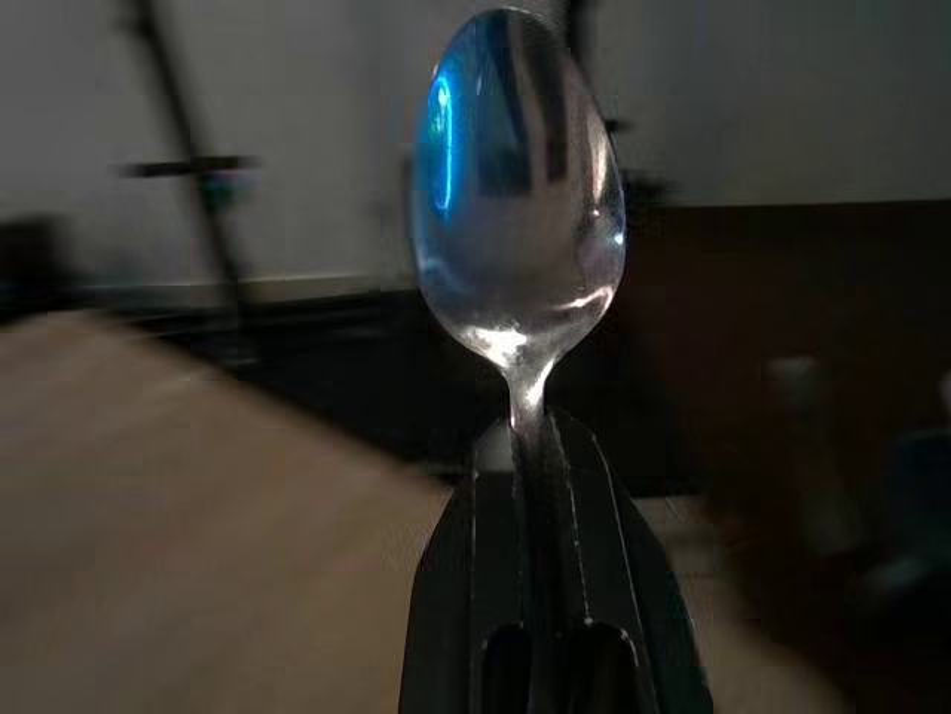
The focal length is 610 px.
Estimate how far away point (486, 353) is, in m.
0.12
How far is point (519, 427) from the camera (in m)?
0.10
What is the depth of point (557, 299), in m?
0.11
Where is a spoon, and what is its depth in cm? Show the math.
Location: (520, 223)
Edges: (415, 241), (624, 241)
Apparent span = 624 - 415 = 209 px
True span ≈ 4.1 cm
Distance = focal length * true span / apparent span = 610 * 4.1 / 209 = 12.0 cm
